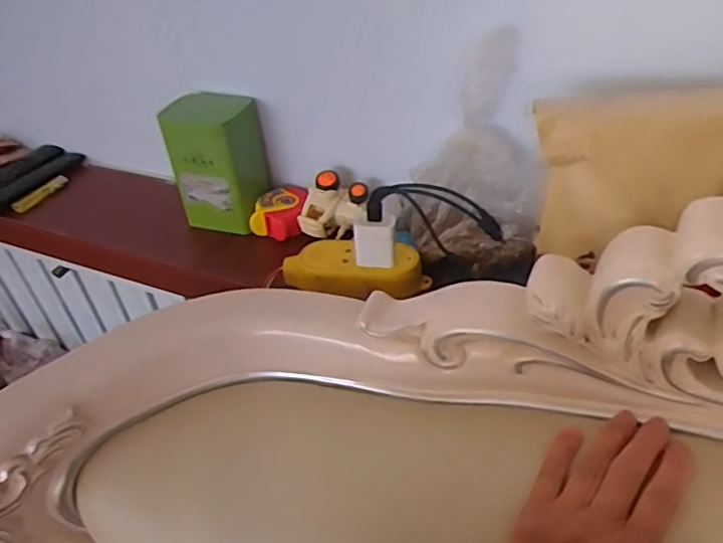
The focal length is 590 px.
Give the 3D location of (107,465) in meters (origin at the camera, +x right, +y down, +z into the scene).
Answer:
(-0.224, 0.170, 0.521)

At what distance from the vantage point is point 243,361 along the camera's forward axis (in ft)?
1.772

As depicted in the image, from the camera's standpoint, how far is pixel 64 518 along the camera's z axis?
51.2cm

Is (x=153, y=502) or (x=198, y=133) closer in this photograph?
(x=153, y=502)

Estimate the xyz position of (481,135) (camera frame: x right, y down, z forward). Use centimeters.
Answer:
(10.6, -12.0, 52.2)

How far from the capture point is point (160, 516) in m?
0.548

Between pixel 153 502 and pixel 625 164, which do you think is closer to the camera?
pixel 625 164

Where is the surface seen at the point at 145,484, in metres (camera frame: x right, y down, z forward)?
(-0.195, 0.192, 0.533)

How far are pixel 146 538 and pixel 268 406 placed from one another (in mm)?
173

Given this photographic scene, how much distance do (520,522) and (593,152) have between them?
0.823 ft

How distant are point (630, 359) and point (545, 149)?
6.08 inches

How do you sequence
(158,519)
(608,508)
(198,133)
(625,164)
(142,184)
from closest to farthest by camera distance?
(608,508), (625,164), (158,519), (198,133), (142,184)

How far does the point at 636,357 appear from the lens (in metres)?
0.373

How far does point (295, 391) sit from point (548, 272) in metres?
0.254

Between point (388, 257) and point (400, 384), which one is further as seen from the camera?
point (388, 257)

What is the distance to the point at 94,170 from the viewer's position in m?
0.813

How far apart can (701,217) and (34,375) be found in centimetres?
50.1

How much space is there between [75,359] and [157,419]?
9.0 cm

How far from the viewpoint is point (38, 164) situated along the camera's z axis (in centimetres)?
83.7

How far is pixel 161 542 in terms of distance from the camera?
1.830 ft

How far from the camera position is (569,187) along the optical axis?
0.433m

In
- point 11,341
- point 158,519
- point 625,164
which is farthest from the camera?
point 11,341

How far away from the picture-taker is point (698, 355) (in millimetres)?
354
